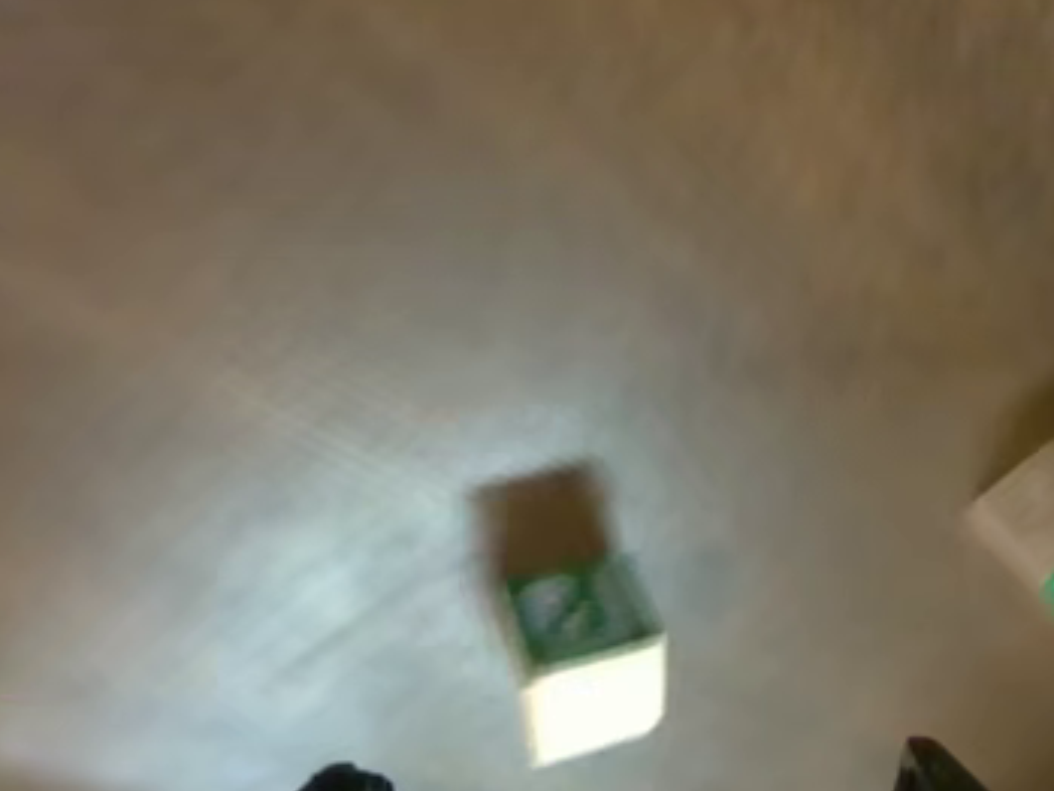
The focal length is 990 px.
In camera coordinates, the pale picture cube seen at (x=587, y=635) has a depth of 21.4 cm.
A gripper closing on the pale picture cube seen at (x=587, y=635) needs an opening of about 3.1 cm.
